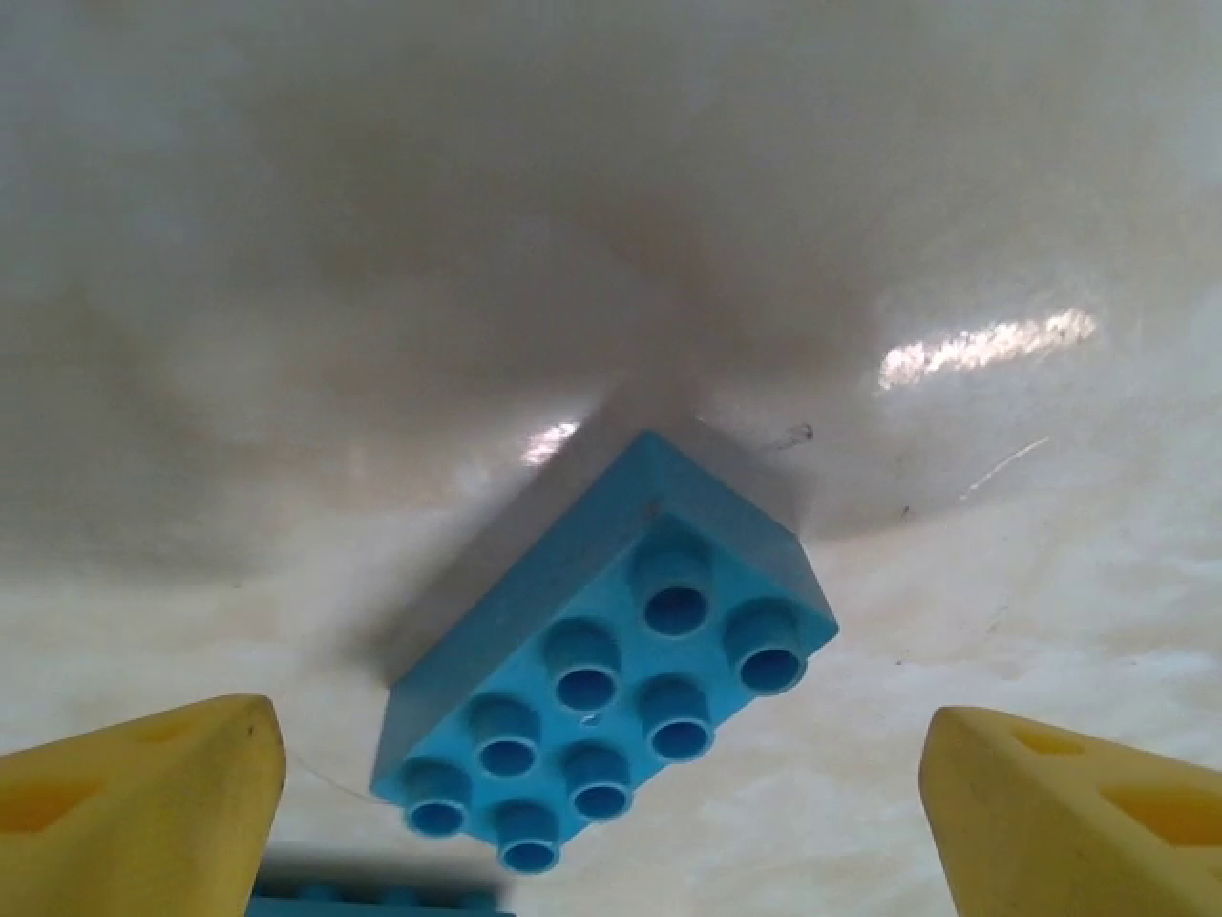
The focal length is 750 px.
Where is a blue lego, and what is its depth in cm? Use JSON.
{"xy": [669, 606], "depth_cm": 9.0}
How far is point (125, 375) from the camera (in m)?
0.092
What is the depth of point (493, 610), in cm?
10.7
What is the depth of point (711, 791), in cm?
14.2
